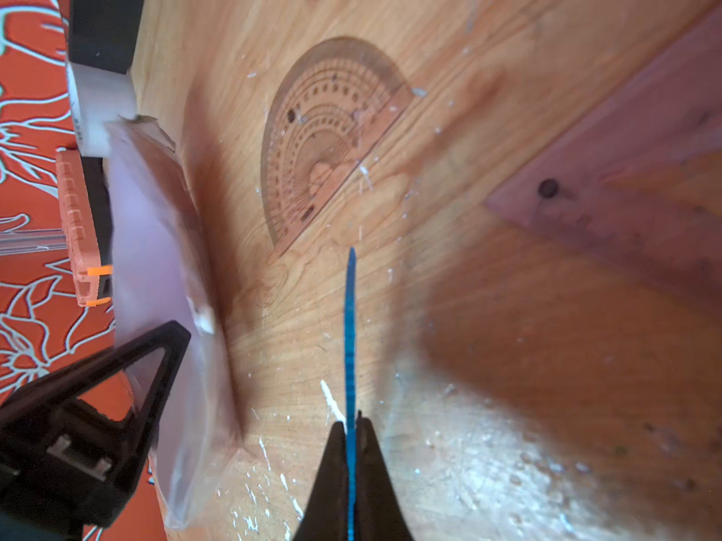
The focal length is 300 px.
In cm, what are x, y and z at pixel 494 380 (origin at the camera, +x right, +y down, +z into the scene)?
(3.9, 3.0, 9.1)

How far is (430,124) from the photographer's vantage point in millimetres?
92

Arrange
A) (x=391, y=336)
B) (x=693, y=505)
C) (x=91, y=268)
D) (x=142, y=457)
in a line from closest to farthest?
(x=693, y=505)
(x=391, y=336)
(x=142, y=457)
(x=91, y=268)

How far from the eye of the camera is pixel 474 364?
0.09m

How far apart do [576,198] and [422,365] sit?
0.07m

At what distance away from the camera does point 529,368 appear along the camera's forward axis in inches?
3.28

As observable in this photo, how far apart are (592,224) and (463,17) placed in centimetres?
6.0

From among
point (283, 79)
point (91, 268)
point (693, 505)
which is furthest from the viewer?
point (91, 268)

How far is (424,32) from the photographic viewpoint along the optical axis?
88 mm

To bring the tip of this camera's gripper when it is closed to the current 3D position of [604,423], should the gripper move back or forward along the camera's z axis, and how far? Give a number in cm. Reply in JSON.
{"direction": "back", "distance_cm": 2.2}

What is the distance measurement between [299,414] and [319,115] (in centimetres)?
14.5

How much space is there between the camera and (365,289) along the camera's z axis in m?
0.12

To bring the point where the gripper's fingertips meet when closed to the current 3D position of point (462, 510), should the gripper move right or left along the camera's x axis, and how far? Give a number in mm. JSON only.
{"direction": "right", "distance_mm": 36}

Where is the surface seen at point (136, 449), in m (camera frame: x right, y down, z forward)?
(-0.134, 0.099, 0.178)

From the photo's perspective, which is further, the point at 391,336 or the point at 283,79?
the point at 283,79

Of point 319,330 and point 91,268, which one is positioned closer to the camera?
point 319,330

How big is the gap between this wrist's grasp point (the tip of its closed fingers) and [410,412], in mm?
28

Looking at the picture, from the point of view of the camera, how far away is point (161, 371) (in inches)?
7.22

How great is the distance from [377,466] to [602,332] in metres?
0.06

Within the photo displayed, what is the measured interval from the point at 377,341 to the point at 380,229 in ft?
0.14

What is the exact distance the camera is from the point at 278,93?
0.460 ft

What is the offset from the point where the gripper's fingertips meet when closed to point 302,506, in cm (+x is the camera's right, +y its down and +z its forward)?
(-3.4, 8.6, 9.0)

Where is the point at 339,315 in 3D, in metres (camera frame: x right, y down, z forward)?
(-0.010, 0.019, 0.135)

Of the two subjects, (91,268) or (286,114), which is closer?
(286,114)

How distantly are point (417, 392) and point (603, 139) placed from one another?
0.09 metres

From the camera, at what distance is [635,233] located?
0.07 metres

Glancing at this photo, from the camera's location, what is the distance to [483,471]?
98 mm
